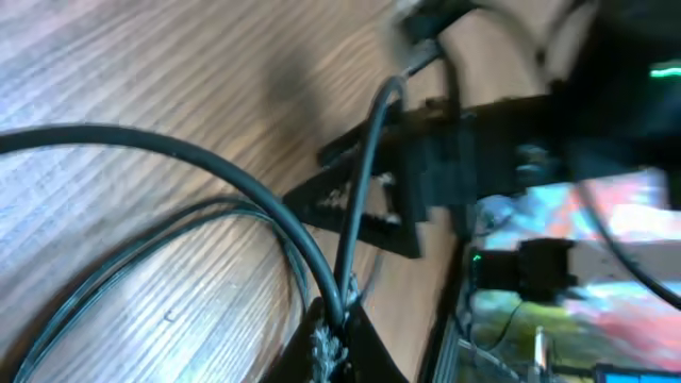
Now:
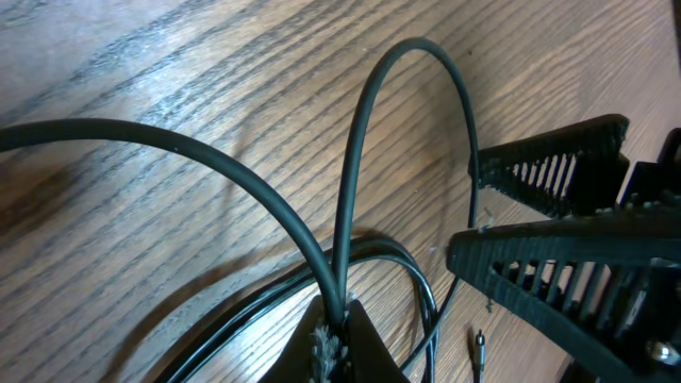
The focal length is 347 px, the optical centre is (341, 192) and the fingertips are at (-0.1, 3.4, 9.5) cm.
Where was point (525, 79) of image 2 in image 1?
[335, 57]
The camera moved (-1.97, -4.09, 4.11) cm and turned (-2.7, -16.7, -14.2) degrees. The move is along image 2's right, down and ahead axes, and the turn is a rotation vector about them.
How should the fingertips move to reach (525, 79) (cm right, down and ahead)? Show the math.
Match in image 1: (335, 57)
Lens distortion: small
With the camera's turn undone = (335, 57) rotated by (2.7, 16.7, 14.2) degrees = (477, 46)
Disparity in x = 477 − 525 = -48 px
Pixels from centre = 477 − 341 = 136 px
Depth = (focal length × move right − pixels from centre × move ahead) / disparity = (347 × (-1.97) − 136 × 4.11) / (-48) = (-683.59 − 558.96) / (-48) = -1242.55 / (-48) = 25.9 cm
Right of the camera ≈ 13.9 cm
Down from the camera ≈ -8.5 cm
From the fingertips = (right, down, depth) − fingertips = (13.9, -8.5, 25.9) − (-0.1, 3.4, 9.5) = (14.0, -11.9, 16.4) cm
If I closed now, would that point be between the fingertips? no
